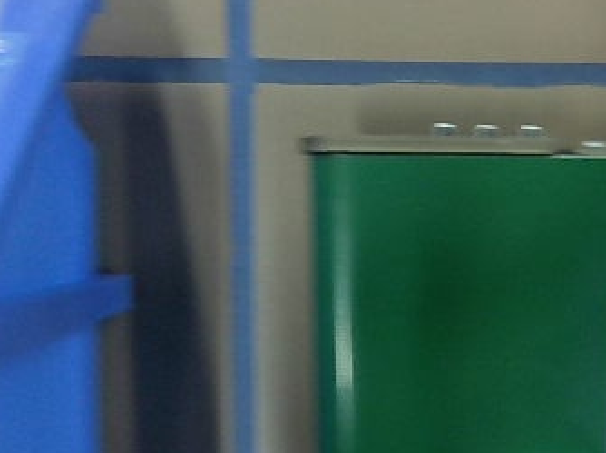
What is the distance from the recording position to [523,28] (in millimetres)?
329

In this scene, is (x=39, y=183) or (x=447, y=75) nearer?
(x=39, y=183)

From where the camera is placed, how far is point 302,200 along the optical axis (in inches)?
13.28

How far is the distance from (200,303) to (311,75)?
101 millimetres

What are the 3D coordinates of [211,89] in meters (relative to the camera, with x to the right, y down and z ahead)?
(-0.036, -0.055, 0.340)

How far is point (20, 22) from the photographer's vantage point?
0.283 metres

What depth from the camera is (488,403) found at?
0.262 metres

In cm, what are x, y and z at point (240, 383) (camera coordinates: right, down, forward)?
(-2.5, 6.3, 34.0)

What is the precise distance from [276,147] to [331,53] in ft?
0.143

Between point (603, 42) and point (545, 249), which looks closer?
point (545, 249)

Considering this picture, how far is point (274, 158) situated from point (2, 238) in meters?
0.131

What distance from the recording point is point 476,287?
0.262 metres

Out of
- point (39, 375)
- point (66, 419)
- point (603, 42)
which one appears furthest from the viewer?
point (603, 42)

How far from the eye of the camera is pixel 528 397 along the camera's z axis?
0.261m

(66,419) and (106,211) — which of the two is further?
(106,211)

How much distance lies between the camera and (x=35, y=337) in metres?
0.254

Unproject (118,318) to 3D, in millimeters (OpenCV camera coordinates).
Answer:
(-73, 37, 345)

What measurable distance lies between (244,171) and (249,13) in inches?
2.48

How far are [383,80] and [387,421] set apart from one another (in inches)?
5.49

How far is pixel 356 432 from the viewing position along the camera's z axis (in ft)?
0.871

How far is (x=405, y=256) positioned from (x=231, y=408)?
0.383 ft

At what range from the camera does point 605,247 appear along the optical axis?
0.848 ft

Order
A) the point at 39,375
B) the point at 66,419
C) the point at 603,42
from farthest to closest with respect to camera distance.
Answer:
the point at 603,42
the point at 66,419
the point at 39,375
